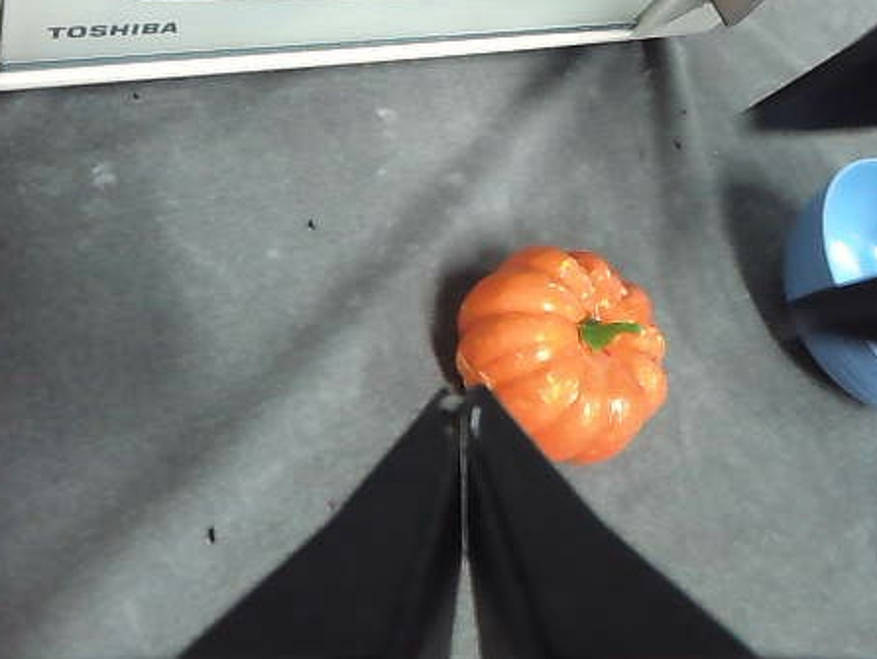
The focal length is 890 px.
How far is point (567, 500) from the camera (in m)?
0.086
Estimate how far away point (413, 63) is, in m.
0.427
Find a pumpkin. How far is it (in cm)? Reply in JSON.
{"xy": [561, 337], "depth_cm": 33.0}
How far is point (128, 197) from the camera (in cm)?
33.1
